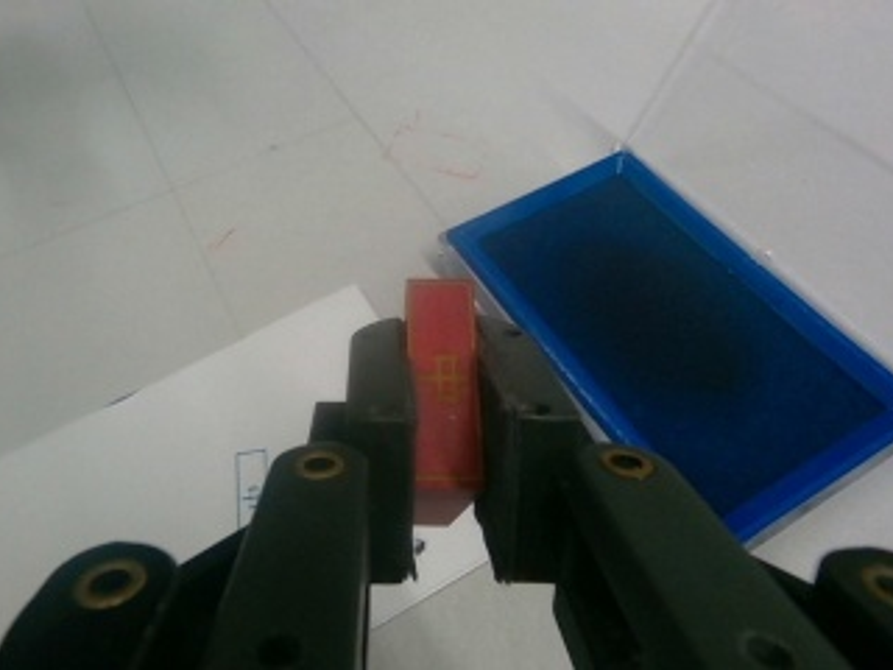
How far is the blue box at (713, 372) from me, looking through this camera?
18.4 cm.
